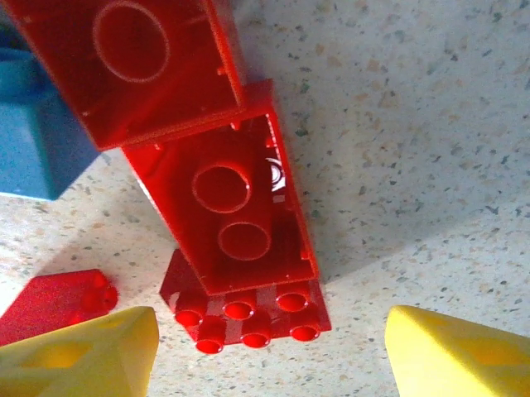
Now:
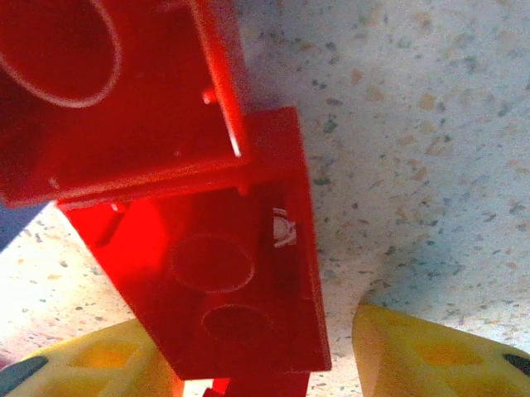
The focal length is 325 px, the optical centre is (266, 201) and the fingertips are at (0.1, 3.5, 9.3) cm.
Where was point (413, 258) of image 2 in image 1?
[381, 197]
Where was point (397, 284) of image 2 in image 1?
[371, 222]
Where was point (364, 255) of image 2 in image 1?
[342, 196]
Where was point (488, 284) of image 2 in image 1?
[446, 220]
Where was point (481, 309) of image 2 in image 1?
[444, 244]
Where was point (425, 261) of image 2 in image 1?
[391, 200]
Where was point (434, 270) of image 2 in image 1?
[399, 208]
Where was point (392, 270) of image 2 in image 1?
[365, 209]
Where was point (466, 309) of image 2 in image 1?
[432, 245]
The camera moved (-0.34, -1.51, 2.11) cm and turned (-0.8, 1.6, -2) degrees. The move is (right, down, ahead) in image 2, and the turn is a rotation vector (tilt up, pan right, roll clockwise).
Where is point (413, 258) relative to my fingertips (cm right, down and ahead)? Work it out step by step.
Same point in image 1: (381, 197)
Lens distortion: small
With the camera's turn undone = (381, 197) rotated by (0.8, -1.6, 2) degrees = (371, 196)
Parallax in y = 196 - 258 = -62 px
Pixels from centre = 196 - 201 = -5 px
Depth = (focal length * move down - pixels from centre * move ahead) / parallax = (325 * (-1.51) - (-5) * 2.11) / (-62) = (-490.75 - (-10.55)) / (-62) = -480.2 / (-62) = 7.7 cm
Right of the camera = (x - centre x) * depth / focal length = (413 - 266) * 7.7 / 325 = 3.5 cm
Down from the camera = (y - centre y) * depth / focal length = (258 - 201) * 7.7 / 325 = 1.4 cm
From the fingertips = (right, down, depth) - fingertips = (3.5, 1.4, 7.7) - (0.1, 3.5, 9.3) = (3.4, -2.1, -1.6) cm
Between the fingers? no
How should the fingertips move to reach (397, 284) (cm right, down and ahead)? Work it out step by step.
Same point in image 1: (371, 222)
Lens distortion: small
With the camera's turn undone = (371, 222) rotated by (0.8, -1.6, 2) degrees = (360, 221)
Parallax in y = 221 - 284 = -63 px
Pixels from centre = 221 - 201 = 20 px
Depth = (focal length * move down - pixels from centre * move ahead) / parallax = (325 * (-1.51) - 20 * 2.11) / (-63) = (-490.75 - 42.2) / (-63) = -532.95 / (-63) = 8.5 cm
Right of the camera = (x - centre x) * depth / focal length = (397 - 266) * 8.5 / 325 = 3.4 cm
Down from the camera = (y - centre y) * depth / focal length = (284 - 201) * 8.5 / 325 = 2.2 cm
From the fingertips = (right, down, depth) - fingertips = (3.4, 2.2, 8.5) - (0.1, 3.5, 9.3) = (3.3, -1.3, -0.8) cm
Between the fingers? maybe
